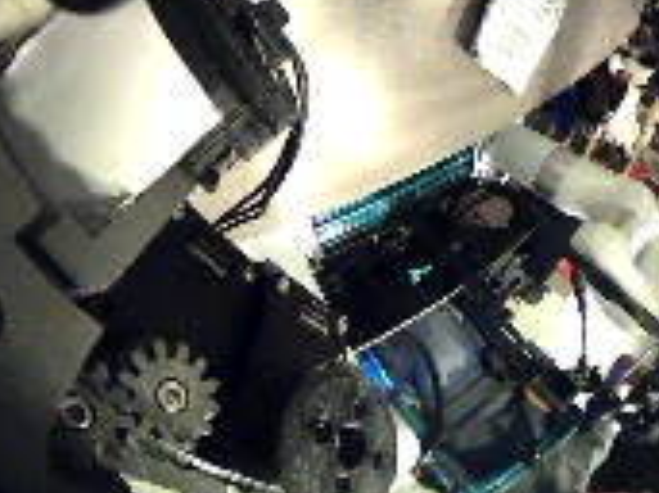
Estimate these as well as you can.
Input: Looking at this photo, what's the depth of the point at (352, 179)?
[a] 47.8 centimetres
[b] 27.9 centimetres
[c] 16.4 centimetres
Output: [b]
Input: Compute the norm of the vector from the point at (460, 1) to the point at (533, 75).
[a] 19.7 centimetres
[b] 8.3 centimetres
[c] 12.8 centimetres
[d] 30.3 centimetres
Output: [a]
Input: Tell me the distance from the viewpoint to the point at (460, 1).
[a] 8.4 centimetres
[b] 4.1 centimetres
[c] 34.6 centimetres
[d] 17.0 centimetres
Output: [d]
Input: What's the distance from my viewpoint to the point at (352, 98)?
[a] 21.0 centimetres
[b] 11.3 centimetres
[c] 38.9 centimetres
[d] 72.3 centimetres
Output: [a]
